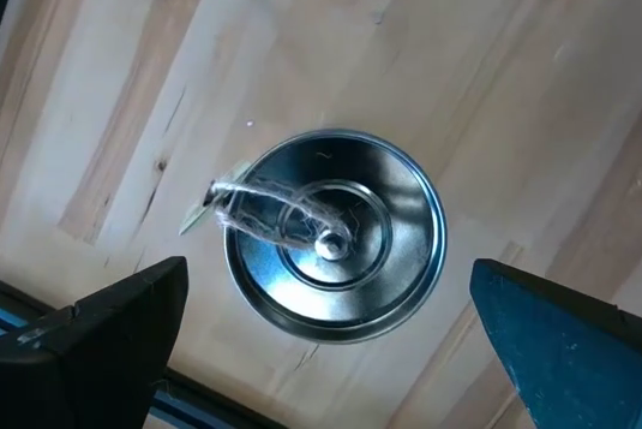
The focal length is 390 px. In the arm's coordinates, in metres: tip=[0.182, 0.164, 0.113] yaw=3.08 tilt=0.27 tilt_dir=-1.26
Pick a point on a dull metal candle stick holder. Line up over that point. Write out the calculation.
Dull metal candle stick holder: at (331, 248)
Going straight down, the gripper lands at: (334, 265)
Gap right in the image ≈ 0.000 m
Gap up in the image ≈ 0.006 m
Image right, in the arm's axes = (cos(yaw), sin(yaw)) = (cos(3.08), sin(3.08)) = (-0.998, 0.062)
Image up, in the arm's axes = (-sin(yaw), cos(yaw)) = (-0.062, -0.998)
Move = gap right × image right + gap up × image up = 0.000 × (-0.998, 0.062) + 0.006 × (-0.062, -0.998) = (0.000, -0.006) m
New position = tip + move = (0.182, 0.164) + (0.000, -0.006) = (0.182, 0.158) m
Length of the move = √(0.000² + (-0.006)²) = 0.006 m
Lined up already (within 0.02 m)? 0.006 < 0.02, so yes
